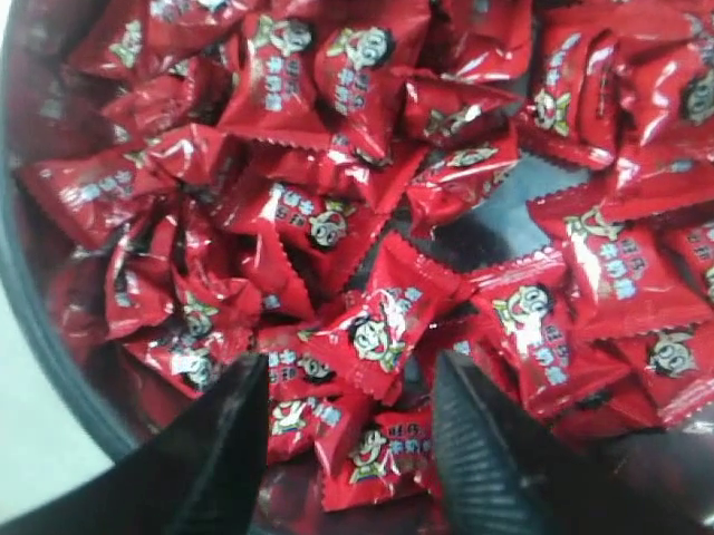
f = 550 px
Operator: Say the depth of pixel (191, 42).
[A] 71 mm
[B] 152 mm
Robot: B
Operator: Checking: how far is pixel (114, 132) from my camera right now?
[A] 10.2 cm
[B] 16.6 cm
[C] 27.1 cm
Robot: B
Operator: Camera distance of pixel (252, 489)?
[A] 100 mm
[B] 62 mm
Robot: A
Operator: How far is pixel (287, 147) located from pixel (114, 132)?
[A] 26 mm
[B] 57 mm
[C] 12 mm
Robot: B
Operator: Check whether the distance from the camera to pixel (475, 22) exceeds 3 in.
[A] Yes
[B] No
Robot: A
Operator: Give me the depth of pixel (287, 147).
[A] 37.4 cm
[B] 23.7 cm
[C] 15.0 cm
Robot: C
